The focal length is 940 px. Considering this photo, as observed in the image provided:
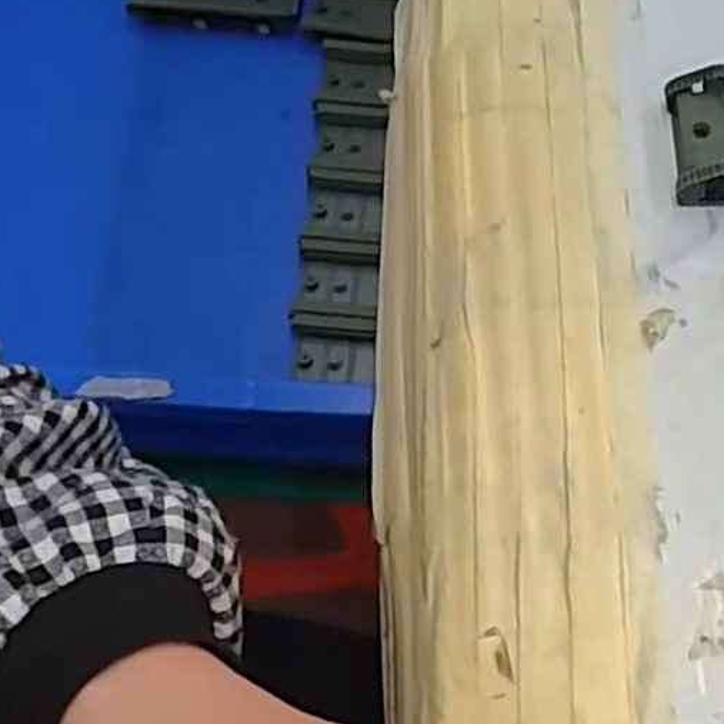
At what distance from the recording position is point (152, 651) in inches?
8.03

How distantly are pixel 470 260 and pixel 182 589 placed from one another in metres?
0.13

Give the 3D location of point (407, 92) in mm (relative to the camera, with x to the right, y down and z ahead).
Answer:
(16, -94, 335)

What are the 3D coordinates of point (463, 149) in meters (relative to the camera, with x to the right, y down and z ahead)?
(0.033, -0.068, 0.308)

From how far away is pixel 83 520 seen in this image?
23.0 centimetres

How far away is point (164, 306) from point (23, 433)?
0.34 m

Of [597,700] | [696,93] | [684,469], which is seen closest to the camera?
[597,700]

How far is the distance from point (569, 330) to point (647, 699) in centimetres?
10.4

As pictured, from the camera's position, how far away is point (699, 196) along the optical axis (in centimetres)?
29.3

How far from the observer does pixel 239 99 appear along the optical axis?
0.55 metres

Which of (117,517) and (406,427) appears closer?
(117,517)

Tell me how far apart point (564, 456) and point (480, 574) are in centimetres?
4.0

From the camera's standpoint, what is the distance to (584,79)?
0.32 metres

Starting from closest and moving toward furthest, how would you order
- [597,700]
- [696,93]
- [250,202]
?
[597,700] < [696,93] < [250,202]

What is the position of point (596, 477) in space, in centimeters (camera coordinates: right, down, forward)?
(6.4, 3.2, 25.4)

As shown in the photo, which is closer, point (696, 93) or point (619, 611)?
point (619, 611)

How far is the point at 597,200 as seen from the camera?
11.70 inches

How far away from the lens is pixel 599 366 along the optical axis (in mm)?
270

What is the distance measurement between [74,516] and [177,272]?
37.1 cm

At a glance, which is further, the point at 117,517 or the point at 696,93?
the point at 696,93

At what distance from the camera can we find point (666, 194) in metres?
0.30

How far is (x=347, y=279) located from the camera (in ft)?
1.61

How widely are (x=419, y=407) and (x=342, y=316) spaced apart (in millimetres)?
213
